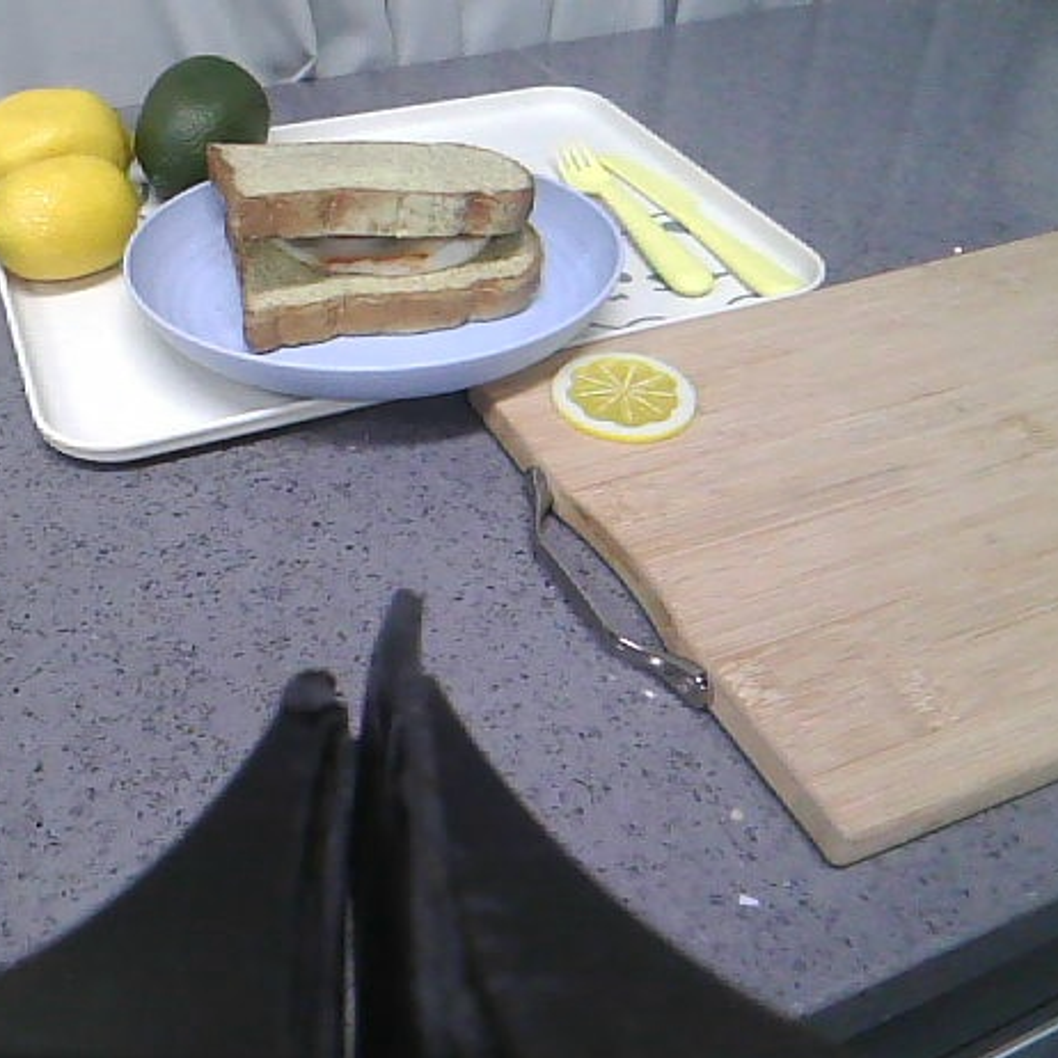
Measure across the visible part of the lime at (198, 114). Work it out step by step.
Actual size ≈ 7.5 cm
Edge pixels: (138, 154), (256, 78)
Size in the image = sqrt((256 - 138)^2 + (154 - 78)^2) = 140 px
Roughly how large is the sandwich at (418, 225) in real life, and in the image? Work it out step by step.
Actual size ≈ 13.9 cm
Edge pixels: (232, 249), (530, 211)
Size in the image = sqrt((530 - 232)^2 + (249 - 211)^2) = 300 px
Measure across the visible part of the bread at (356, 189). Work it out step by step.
Actual size ≈ 13.3 cm
Edge pixels: (221, 191), (532, 187)
Size in the image = sqrt((532 - 221)^2 + (191 - 187)^2) = 311 px
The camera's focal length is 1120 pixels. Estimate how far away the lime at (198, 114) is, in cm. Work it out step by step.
Distance = focal length * actual size / size in the image = 1120 * 7.5 / 140 = 60.0 cm
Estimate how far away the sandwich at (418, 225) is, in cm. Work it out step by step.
Distance = focal length * actual size / size in the image = 1120 * 13.9 / 300 = 51.9 cm
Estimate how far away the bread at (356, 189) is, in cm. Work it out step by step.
Distance = focal length * actual size / size in the image = 1120 * 13.3 / 311 = 47.9 cm
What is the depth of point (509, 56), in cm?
79.4
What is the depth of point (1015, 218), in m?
0.606
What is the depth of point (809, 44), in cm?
80.5
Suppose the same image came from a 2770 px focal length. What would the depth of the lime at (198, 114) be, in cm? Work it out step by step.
Distance = focal length * actual size / size in the image = 2770 * 7.5 / 140 = 148.4 cm
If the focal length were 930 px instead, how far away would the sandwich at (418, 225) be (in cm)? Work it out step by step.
Distance = focal length * actual size / size in the image = 930 * 13.9 / 300 = 43.1 cm
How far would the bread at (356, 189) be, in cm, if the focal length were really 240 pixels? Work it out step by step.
Distance = focal length * actual size / size in the image = 240 * 13.3 / 311 = 10.3 cm
